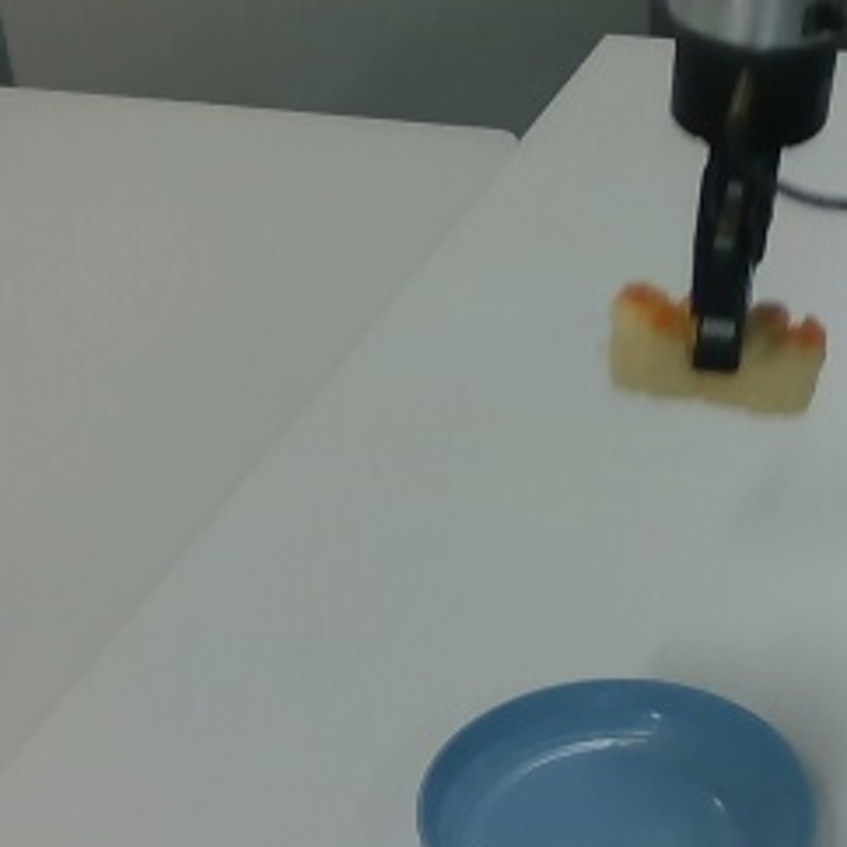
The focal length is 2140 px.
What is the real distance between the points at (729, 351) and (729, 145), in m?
0.12
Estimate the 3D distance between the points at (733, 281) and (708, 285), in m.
0.01
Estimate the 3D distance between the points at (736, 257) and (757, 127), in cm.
5.8
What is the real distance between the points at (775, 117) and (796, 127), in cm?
1.3
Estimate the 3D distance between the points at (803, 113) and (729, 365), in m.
0.14
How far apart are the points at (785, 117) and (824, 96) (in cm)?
2.4
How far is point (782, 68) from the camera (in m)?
0.95
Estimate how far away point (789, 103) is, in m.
0.96
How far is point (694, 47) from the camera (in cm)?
96.2
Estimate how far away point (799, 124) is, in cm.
97.2
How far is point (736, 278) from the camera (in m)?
0.99
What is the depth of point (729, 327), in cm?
104.4
